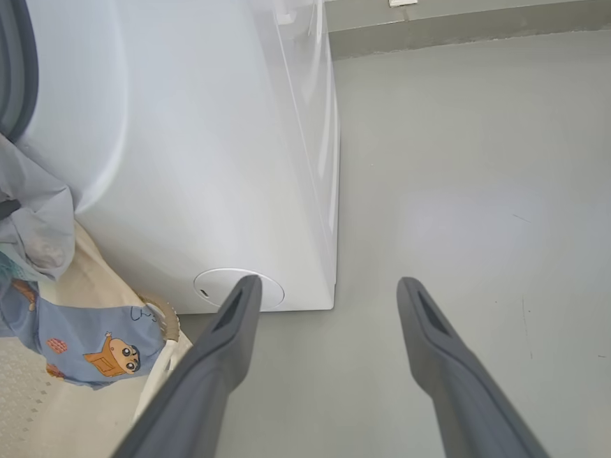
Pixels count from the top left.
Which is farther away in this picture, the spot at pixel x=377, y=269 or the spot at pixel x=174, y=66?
The spot at pixel x=377, y=269.
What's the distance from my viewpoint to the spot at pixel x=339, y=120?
About 0.722 metres.
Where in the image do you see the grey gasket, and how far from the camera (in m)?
x=7, y=49, 0.213 metres
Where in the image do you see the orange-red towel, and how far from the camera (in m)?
Can't see any orange-red towel.
